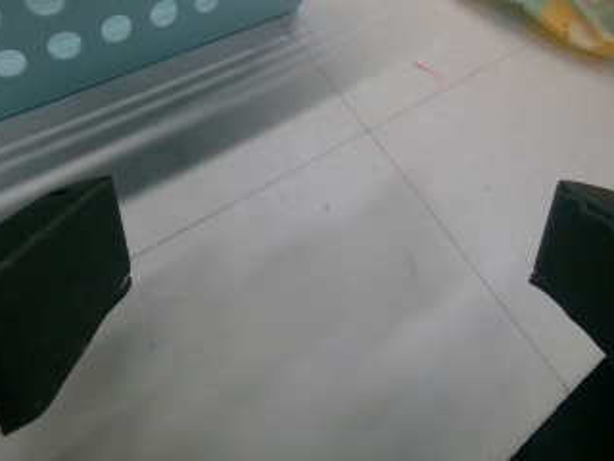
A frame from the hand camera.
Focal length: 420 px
- sensor-to-surface at column 511, row 394 distance: 12.8 centimeters.
- nearest pick (the surface at column 83, row 419, the surface at column 300, row 160): The surface at column 83, row 419.
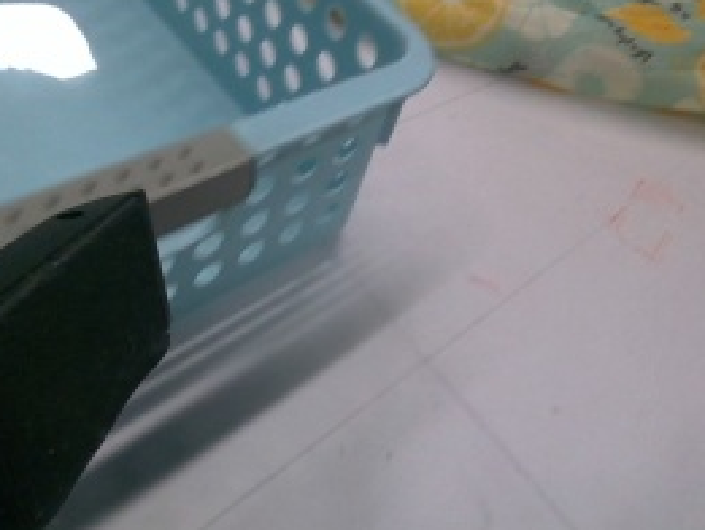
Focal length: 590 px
- sensor-to-surface at column 117, row 301 distance: 7.7 centimeters.
- nearest pick (the surface at column 652, row 25, the surface at column 217, row 312): The surface at column 217, row 312.
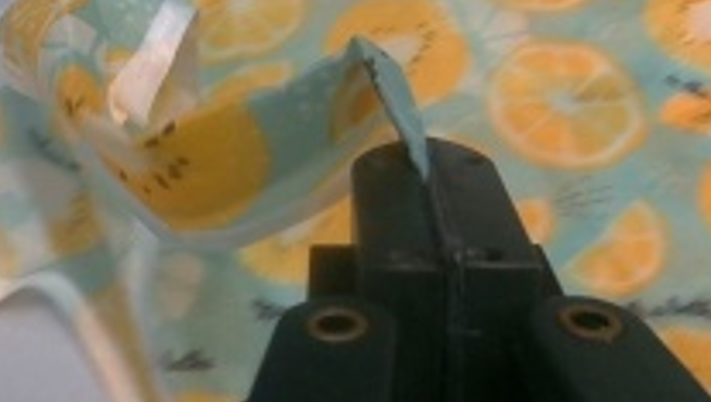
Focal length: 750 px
- sensor-to-surface at column 678, row 67 distance: 24.0 centimeters.
- nearest pick (the surface at column 513, row 393, the surface at column 314, row 22): The surface at column 513, row 393.
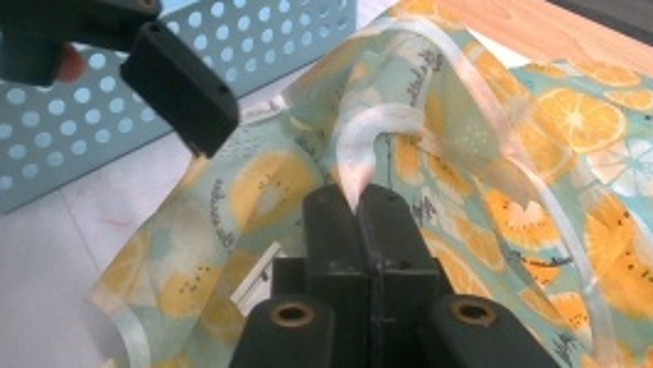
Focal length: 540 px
- sensor-to-surface at column 376, row 116 distance: 12.8 centimeters.
- nearest pick (the surface at column 74, row 89, the surface at column 367, row 175): The surface at column 367, row 175.
